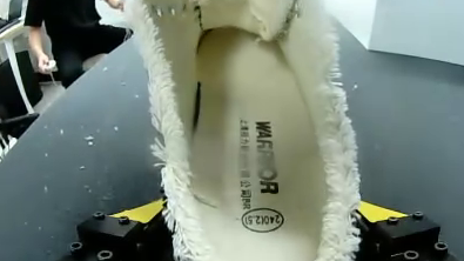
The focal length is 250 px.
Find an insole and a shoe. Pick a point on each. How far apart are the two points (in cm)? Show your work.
Insole: pixel (257, 172), depth ~ 12.0 cm
Shoe: pixel (255, 148), depth ~ 12.9 cm
Gap in the image plane ~ 1.1 cm
Depth gap = 12.9 - 12.0 = 0.9 cm
Straight-line distance = sqrt(gap in the image plane**2 + depth gap**2) = sqrt(1.1**2 + 0.9**2) = 1.4 cm
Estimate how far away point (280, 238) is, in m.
0.093
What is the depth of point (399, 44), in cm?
32.1
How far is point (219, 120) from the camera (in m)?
0.139
